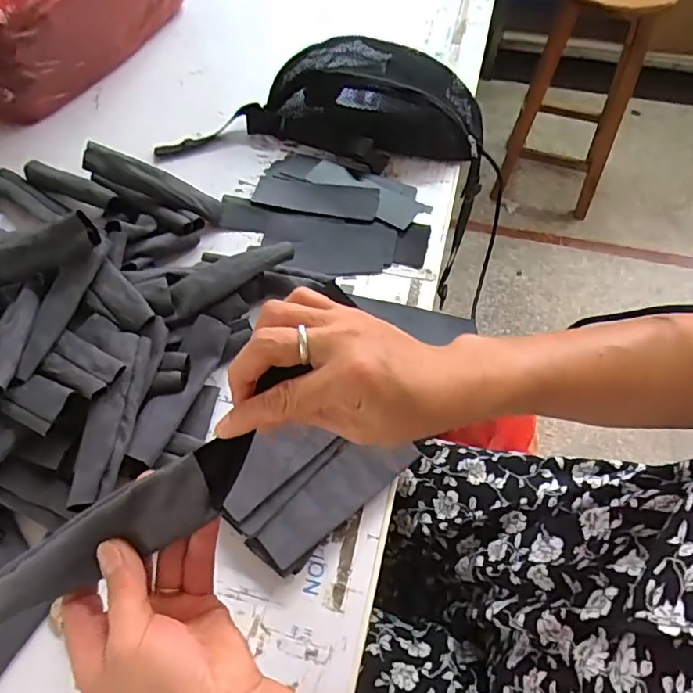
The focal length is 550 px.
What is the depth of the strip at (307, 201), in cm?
65.4
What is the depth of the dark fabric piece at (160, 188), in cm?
60.0
